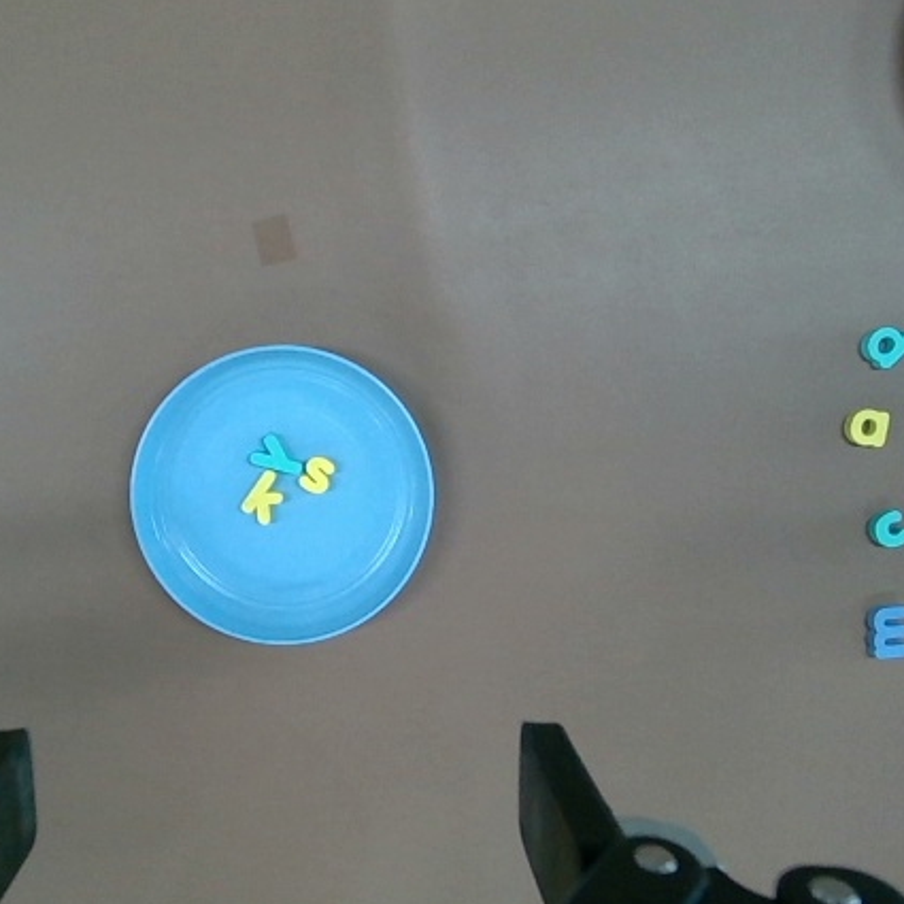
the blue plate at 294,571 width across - 19.8 cm
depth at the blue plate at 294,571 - 56.0 cm
